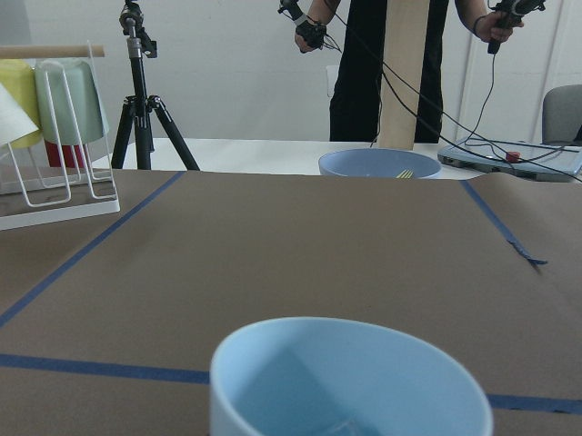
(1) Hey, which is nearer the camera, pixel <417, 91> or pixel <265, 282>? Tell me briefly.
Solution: Comparing how far pixel <417, 91> and pixel <265, 282> are from the camera, the nearer is pixel <265, 282>.
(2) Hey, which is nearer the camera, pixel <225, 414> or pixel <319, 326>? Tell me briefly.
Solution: Comparing how far pixel <225, 414> and pixel <319, 326> are from the camera, the nearer is pixel <225, 414>.
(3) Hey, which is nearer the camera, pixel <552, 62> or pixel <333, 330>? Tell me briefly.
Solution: Comparing how far pixel <552, 62> and pixel <333, 330> are from the camera, the nearer is pixel <333, 330>.
